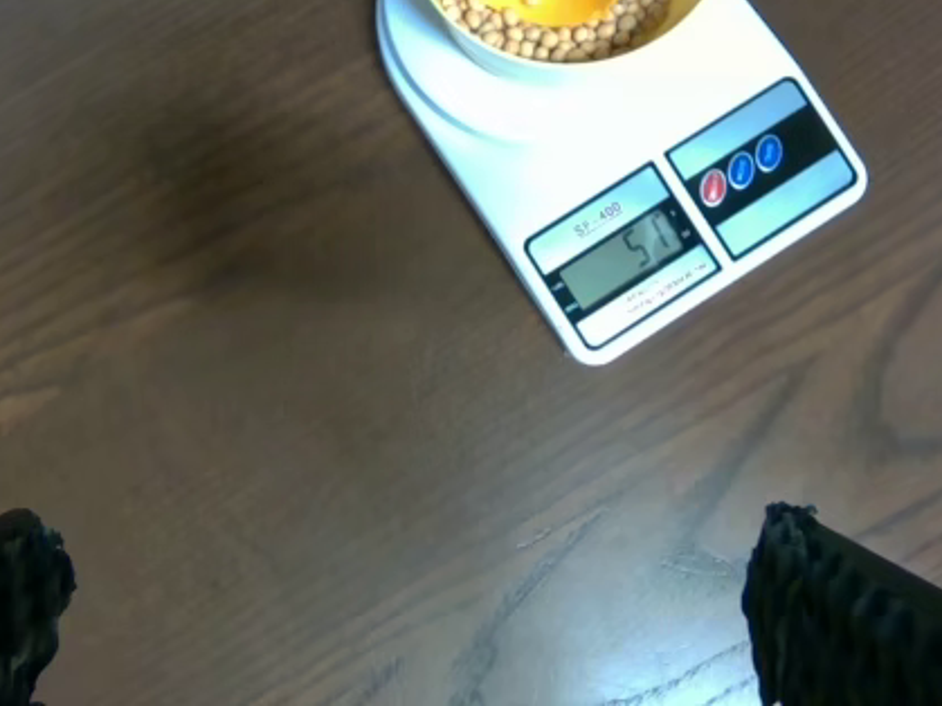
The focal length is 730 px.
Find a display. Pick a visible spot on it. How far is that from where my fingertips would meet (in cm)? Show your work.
Where the fingertips would meet: at (405, 561), depth ≈ 9.5 cm
Display: at (644, 243), depth ≈ 31.1 cm
Ahead = object depth - fingertip depth = 31.1 - 9.5 = 21.6 cm
Right of the fingertips ≈ 10.0 cm
Down from the fingertips ≈ -5.9 cm
Straight-line distance = sqrt(ahead^2 + right^2 + down^2) = sqrt(21.6^2 + 10.0^2 + (-5.9)^2) = 24.5 cm
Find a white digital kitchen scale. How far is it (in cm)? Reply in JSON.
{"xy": [644, 178], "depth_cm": 31.2}
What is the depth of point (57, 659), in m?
0.309
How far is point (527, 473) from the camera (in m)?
0.314
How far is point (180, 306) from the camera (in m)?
0.334
